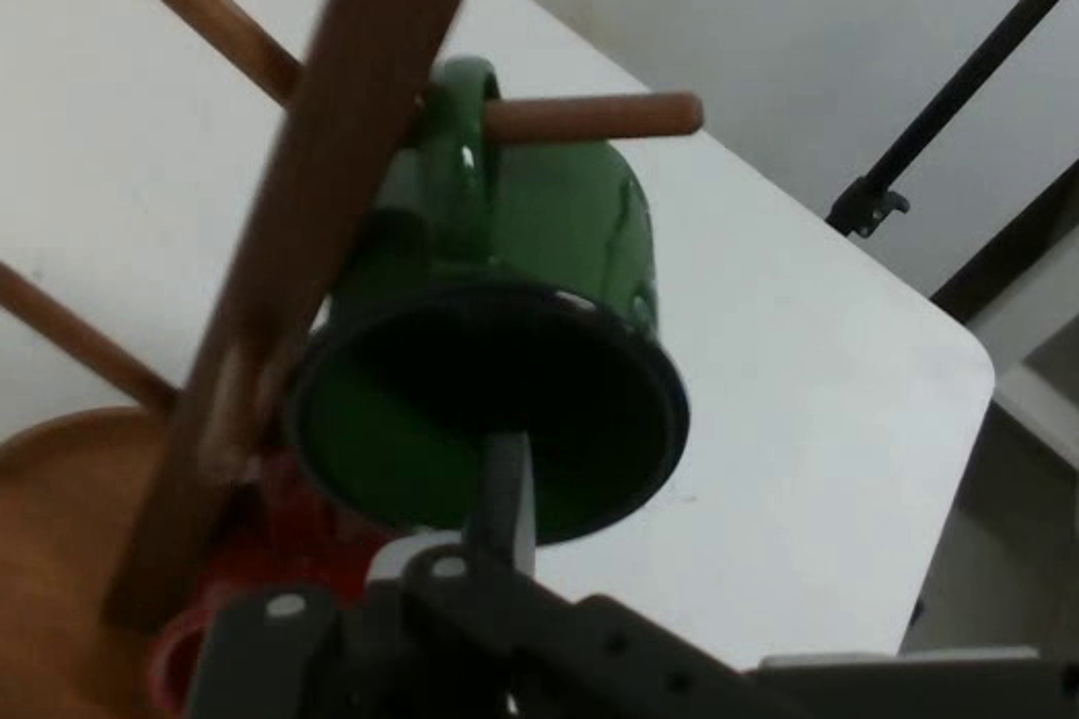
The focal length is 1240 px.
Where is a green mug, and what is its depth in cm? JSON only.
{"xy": [495, 303], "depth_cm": 26.4}
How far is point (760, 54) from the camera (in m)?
1.137
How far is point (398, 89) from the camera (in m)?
0.247
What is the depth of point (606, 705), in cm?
10.8
